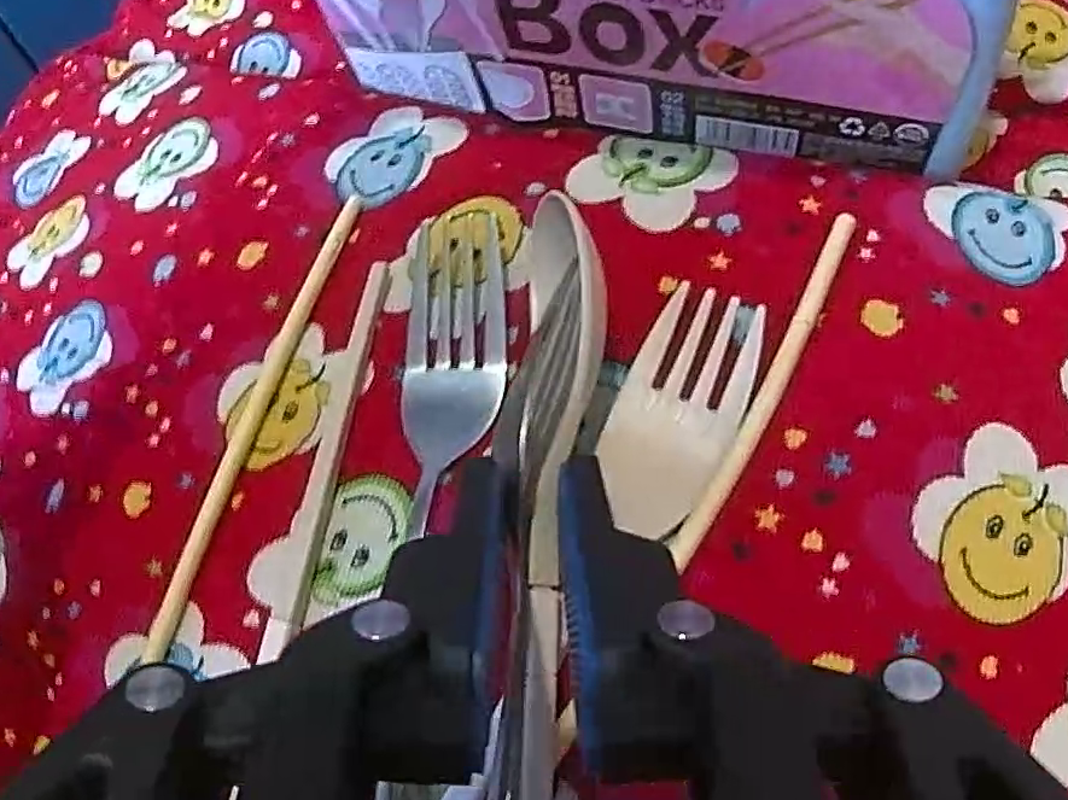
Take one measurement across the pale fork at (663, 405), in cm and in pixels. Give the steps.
True span ~ 2.5 cm
Endpoints: (621, 387), (735, 437)
Apparent span = sqrt((735 - 621)**2 + (437 - 387)**2) = 124 px
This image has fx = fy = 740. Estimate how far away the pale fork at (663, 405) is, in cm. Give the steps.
Distance = focal length * true span / apparent span = 740 * 2.5 / 124 = 14.9 cm
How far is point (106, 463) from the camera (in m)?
0.171
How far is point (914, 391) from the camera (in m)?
0.134
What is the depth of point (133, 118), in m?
0.250
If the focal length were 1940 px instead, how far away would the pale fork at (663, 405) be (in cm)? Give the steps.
Distance = focal length * true span / apparent span = 1940 * 2.5 / 124 = 39.1 cm
